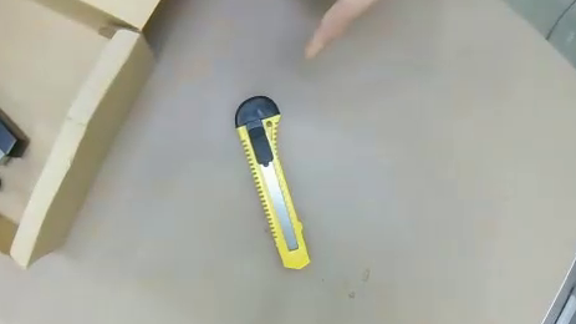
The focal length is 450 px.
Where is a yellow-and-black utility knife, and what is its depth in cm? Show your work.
Pixel: (271, 182)
Opposite edges: (253, 96), (288, 268)
Size in the image = √((288 - 253)² + (268 - 96)²) = 176 px
Real size ≈ 14.6 cm
Distance from the camera = focal length × real size / size in the image = 450 × 14.6 / 176 = 37.3 cm
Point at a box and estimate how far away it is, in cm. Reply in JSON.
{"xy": [82, 132], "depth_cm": 27.4}
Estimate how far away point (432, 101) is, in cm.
37.6
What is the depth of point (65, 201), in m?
0.313
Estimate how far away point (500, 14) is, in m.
0.370
